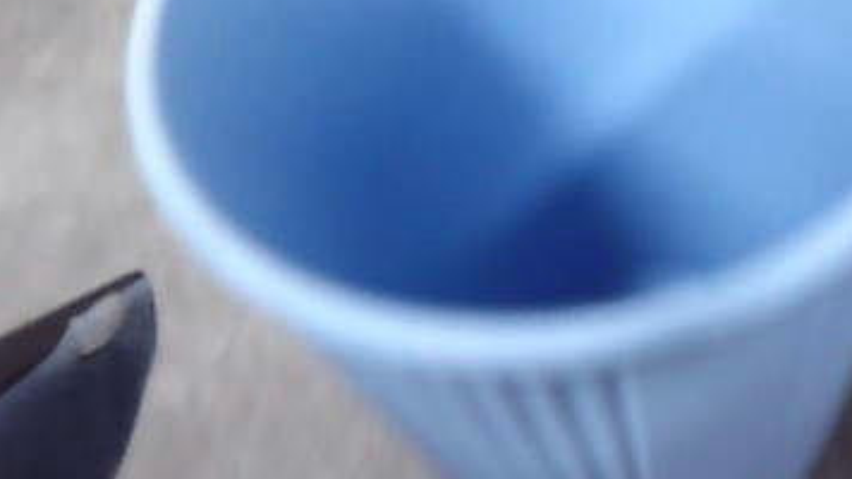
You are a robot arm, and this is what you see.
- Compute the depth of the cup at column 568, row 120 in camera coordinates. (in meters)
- Approximately 0.162 m.
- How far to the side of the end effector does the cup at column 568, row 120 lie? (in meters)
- My estimate is 0.005 m right.
